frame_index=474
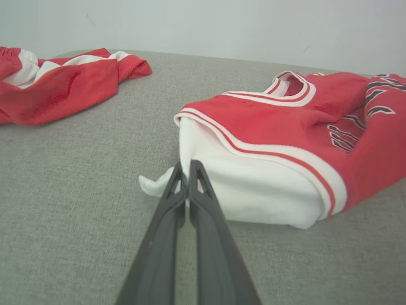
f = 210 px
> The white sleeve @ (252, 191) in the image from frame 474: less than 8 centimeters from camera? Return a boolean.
false
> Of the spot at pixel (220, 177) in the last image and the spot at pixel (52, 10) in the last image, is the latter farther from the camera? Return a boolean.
true
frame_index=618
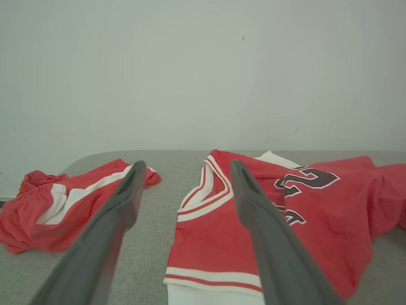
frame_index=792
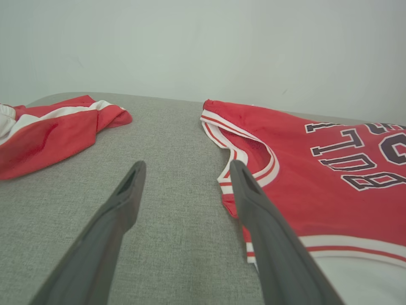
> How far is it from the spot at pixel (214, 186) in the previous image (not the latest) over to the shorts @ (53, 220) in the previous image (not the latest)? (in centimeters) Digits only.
21.8
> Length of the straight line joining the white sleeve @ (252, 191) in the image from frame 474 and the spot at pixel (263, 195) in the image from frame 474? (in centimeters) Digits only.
0.9
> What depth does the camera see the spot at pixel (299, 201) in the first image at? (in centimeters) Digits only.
14.5
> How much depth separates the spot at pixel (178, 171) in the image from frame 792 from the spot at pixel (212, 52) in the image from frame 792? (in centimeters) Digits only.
31.8
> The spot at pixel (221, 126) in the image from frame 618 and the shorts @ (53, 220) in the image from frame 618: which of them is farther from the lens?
spot at pixel (221, 126) in the image from frame 618
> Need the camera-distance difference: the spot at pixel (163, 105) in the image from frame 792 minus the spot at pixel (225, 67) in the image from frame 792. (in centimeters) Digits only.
-17.5
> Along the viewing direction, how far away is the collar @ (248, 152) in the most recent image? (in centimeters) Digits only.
28.0
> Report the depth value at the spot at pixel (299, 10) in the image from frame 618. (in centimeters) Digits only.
53.6
